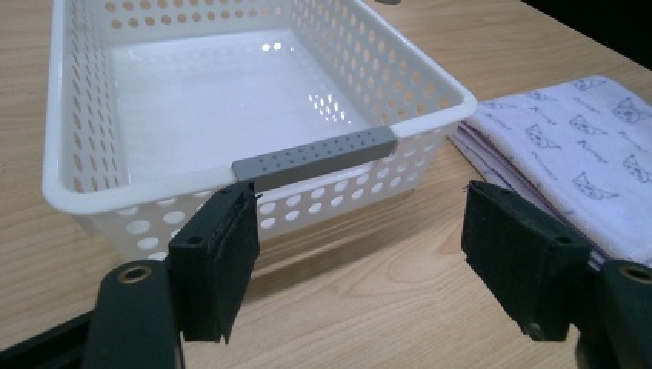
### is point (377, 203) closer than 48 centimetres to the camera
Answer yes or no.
yes

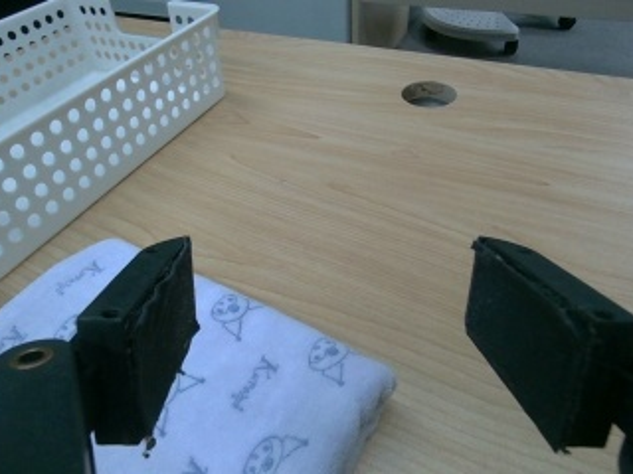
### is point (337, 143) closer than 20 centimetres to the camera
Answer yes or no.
no

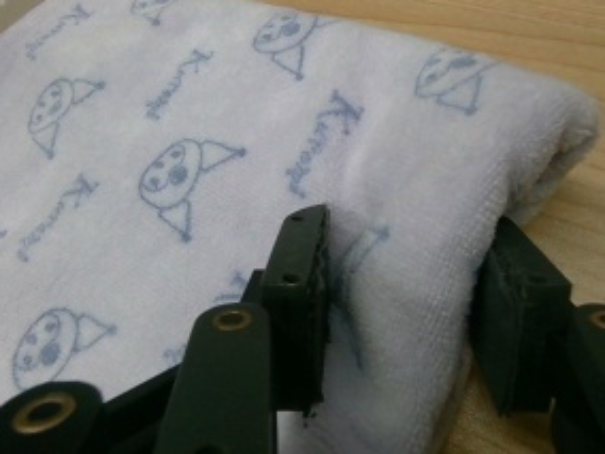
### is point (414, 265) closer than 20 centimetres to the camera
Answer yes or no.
yes

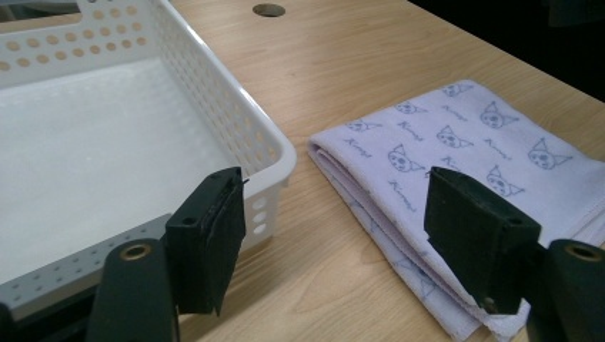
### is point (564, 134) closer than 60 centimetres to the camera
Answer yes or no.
yes

